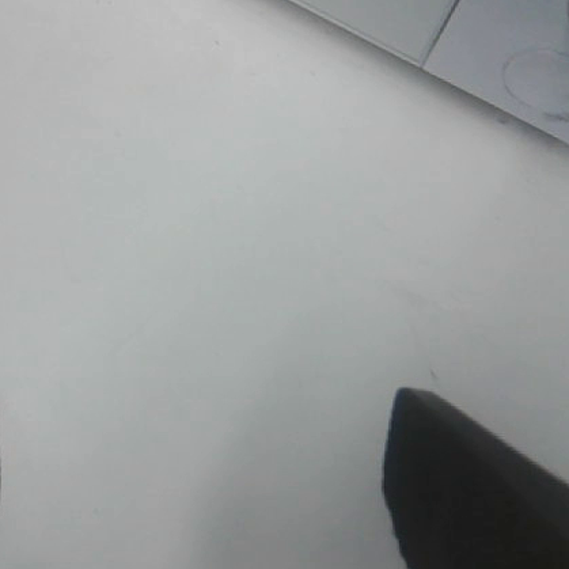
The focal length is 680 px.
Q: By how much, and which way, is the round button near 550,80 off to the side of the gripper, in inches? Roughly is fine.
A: For the round button near 550,80: 6 inches right.
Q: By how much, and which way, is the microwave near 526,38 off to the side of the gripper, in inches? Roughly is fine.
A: For the microwave near 526,38: 5 inches right.
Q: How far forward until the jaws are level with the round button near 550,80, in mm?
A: 165 millimetres in the pointing direction.
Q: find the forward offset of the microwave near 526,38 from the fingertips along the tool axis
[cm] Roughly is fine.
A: About 16 centimetres.
